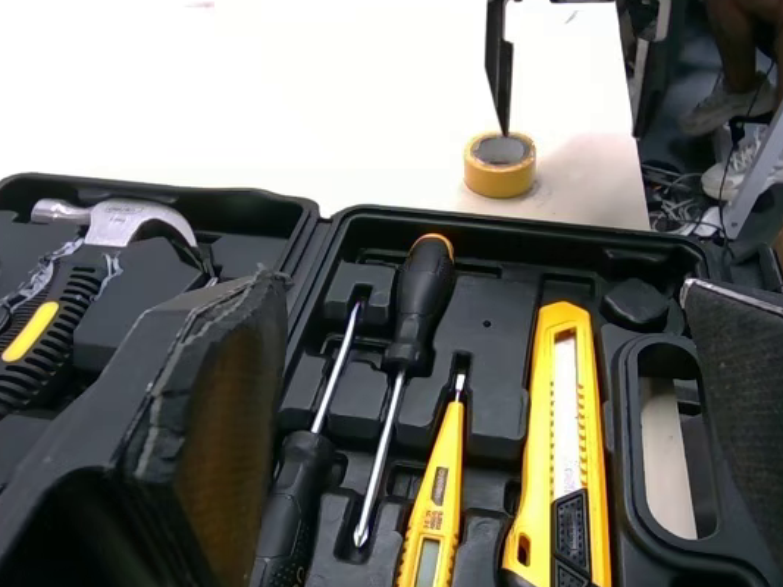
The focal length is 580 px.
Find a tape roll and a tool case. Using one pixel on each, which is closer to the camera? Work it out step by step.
Tape roll: at (500, 162), depth ~ 35.8 cm
Tool case: at (107, 561), depth ~ 5.9 cm
Depths: 5.9 < 35.8
Closer: tool case
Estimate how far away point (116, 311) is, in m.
0.262
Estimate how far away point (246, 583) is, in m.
0.076
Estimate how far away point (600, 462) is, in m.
0.216
